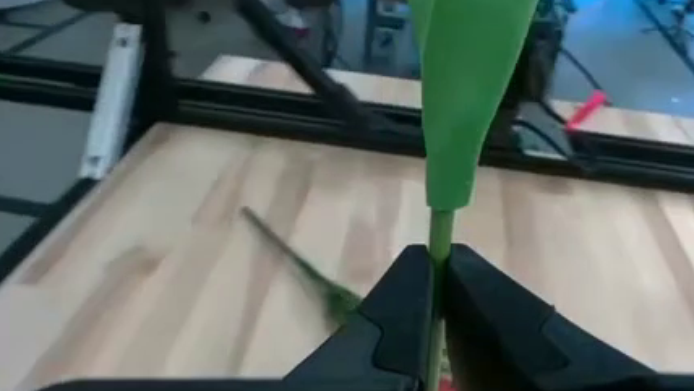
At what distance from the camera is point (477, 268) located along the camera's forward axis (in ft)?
0.298

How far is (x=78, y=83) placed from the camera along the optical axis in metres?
0.623

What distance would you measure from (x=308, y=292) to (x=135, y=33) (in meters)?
0.315

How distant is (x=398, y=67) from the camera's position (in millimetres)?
2690

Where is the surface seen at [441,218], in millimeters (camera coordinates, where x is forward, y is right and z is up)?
(99, 18, -4)

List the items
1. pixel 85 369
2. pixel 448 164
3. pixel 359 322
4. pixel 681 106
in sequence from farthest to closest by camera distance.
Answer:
pixel 681 106 → pixel 85 369 → pixel 448 164 → pixel 359 322

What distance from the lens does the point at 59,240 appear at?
43.4 centimetres

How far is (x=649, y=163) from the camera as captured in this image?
0.553 metres

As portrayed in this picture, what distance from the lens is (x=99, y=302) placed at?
0.387m

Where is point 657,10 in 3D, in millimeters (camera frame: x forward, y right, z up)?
(3662, 2315, 1378)

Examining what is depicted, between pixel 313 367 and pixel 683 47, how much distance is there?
4.011m

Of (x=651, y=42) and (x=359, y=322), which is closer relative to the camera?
(x=359, y=322)

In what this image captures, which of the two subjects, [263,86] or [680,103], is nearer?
[263,86]

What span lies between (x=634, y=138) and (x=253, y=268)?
1.483 feet

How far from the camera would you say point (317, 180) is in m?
0.518

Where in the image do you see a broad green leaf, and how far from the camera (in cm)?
[472, 41], 8.6 cm

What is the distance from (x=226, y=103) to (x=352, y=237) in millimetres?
265

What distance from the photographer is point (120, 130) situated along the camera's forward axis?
20.89 inches
